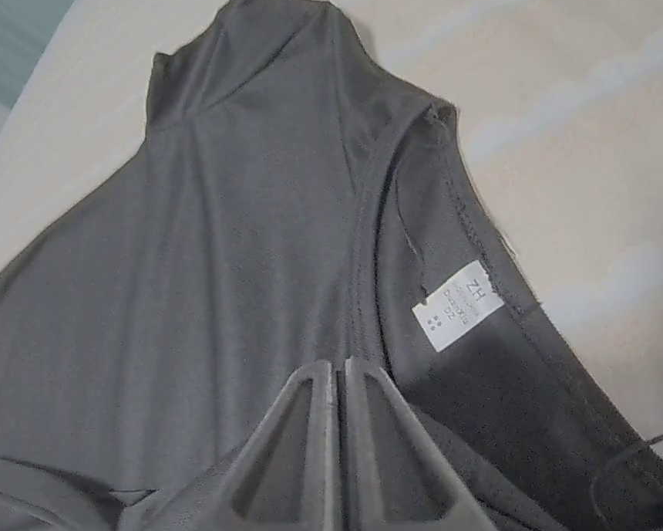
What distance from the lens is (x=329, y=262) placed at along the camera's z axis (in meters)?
0.182

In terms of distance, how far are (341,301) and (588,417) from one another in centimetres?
10.2

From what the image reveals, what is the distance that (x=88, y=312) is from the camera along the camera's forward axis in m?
0.281

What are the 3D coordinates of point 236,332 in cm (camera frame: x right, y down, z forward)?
(-4.6, 3.4, 19.8)

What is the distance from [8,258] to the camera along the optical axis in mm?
439

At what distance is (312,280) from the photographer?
7.22 inches

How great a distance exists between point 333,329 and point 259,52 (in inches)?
7.86

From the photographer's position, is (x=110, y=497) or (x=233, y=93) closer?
(x=110, y=497)

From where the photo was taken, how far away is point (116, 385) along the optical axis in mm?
237

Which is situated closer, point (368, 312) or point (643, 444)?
point (643, 444)

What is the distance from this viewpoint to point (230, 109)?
0.837ft

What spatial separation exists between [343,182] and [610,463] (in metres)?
0.153

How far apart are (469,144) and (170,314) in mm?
186

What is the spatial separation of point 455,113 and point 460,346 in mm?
102

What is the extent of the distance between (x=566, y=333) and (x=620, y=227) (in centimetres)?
4.2

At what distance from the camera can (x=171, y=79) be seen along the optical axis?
30.6cm

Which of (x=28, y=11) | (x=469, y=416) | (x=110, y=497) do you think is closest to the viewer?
(x=469, y=416)

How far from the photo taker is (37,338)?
0.319 metres

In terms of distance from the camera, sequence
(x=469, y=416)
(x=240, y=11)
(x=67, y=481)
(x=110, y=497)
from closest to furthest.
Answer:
(x=469, y=416) < (x=110, y=497) < (x=67, y=481) < (x=240, y=11)

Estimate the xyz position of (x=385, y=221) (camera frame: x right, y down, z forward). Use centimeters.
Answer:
(2.3, -1.9, 17.2)

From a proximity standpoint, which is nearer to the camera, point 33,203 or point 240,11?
point 240,11

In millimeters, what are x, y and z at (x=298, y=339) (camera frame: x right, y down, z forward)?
(-14, 32, 178)

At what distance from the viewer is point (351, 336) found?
0.544 feet
